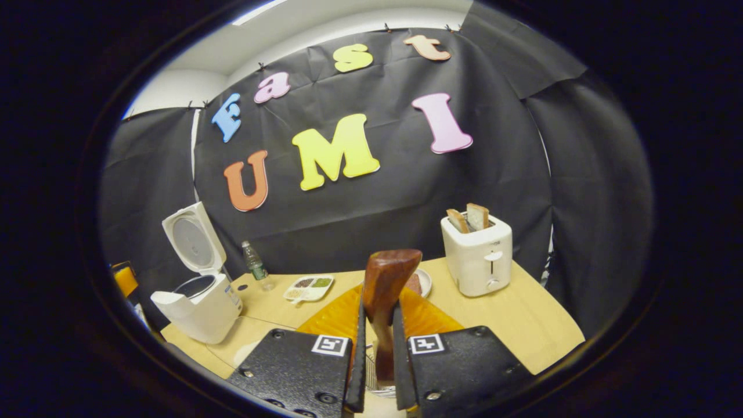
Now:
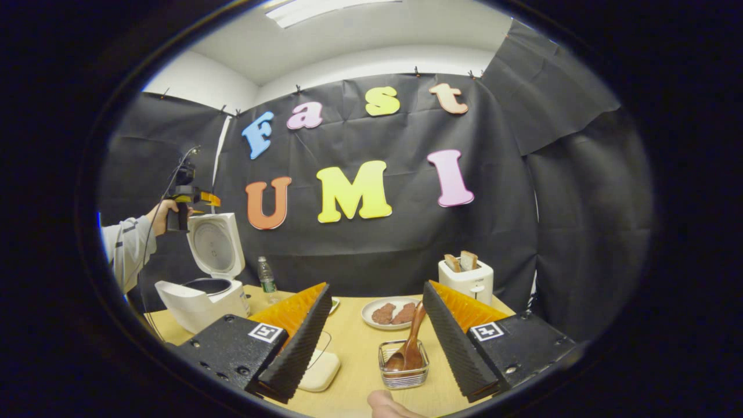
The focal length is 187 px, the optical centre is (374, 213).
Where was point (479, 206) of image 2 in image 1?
[480, 152]
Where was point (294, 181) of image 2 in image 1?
[269, 153]
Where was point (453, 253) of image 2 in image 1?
[457, 207]
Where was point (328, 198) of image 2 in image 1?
[308, 163]
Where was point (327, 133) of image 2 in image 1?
[297, 98]
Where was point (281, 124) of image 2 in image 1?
[249, 101]
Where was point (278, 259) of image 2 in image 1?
[268, 239]
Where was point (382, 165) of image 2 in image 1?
[361, 117]
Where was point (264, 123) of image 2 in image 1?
[232, 105]
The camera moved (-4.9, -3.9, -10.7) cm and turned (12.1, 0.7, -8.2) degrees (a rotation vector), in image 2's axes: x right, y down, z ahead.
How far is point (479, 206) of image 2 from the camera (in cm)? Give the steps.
Match in image 1: (480, 152)
Lens distortion: too large to triangulate
Depth by eye ≈ 76.7 cm
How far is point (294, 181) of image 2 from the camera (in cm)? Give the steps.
Match in image 1: (269, 153)
Lens distortion: too large to triangulate
Depth by eye ≈ 91.8 cm
